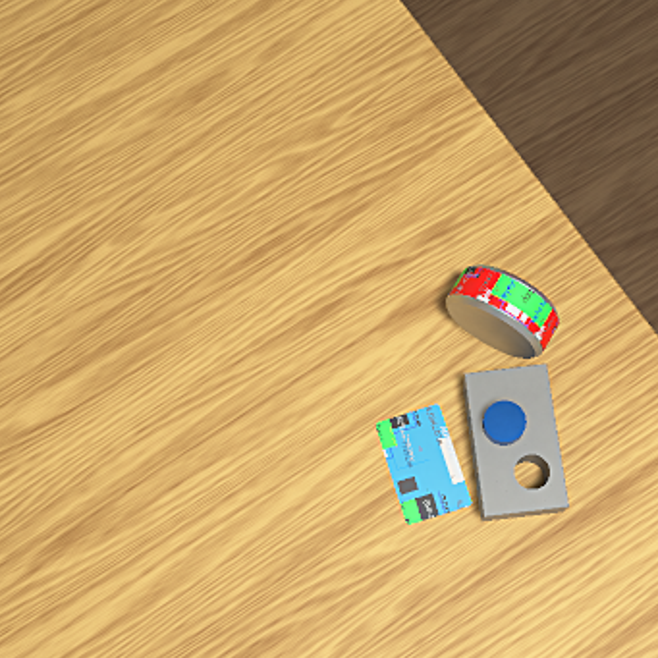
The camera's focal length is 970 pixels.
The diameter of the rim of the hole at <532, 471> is 0.027 meters.
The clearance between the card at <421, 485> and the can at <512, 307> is 0.063 meters.
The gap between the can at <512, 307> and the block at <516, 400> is 0.006 meters.
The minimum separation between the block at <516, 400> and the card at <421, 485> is 0.006 meters.
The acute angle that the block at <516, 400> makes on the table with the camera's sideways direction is 84 degrees.
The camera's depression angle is 72 degrees.
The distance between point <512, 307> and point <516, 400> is 0.076 meters.
